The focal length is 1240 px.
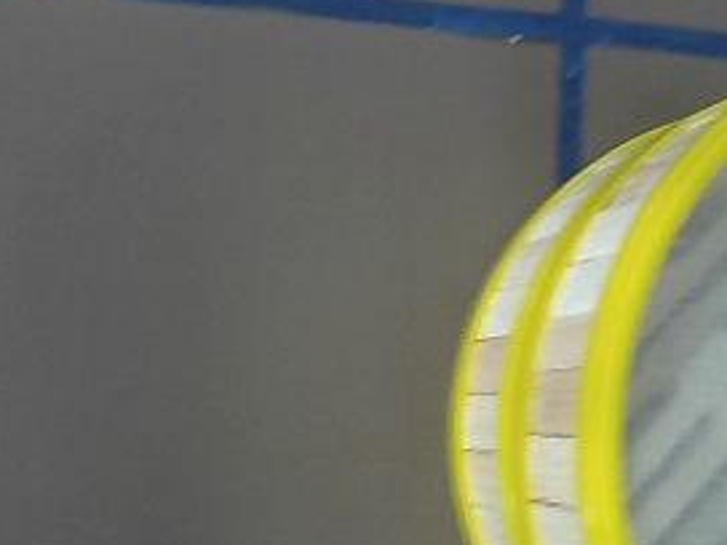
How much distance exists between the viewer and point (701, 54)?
443mm

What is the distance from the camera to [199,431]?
15.54 inches

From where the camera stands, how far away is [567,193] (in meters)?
0.409

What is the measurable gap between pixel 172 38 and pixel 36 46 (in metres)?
0.041

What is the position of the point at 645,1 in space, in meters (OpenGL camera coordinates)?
(0.101, 0.097, -0.440)

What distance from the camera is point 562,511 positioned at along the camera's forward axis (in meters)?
0.315

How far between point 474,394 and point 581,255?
0.078 metres

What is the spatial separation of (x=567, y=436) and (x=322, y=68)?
0.537 ft

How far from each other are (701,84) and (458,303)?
0.402ft

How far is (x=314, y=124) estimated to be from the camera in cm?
41.2

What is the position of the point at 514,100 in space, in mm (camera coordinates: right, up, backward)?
(52, 59, -426)

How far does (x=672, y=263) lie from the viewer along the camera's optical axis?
337mm

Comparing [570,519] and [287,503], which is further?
[287,503]

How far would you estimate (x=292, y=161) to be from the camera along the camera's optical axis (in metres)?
0.409

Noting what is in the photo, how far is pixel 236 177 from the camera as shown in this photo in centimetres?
40.5

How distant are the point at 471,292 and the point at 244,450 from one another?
92mm

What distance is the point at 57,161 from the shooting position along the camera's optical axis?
1.294ft

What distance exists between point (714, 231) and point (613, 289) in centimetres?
5.0

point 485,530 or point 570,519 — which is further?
point 485,530

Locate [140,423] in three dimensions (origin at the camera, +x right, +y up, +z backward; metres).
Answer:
(-0.069, -0.047, -0.392)

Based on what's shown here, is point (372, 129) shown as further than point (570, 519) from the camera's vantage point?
Yes
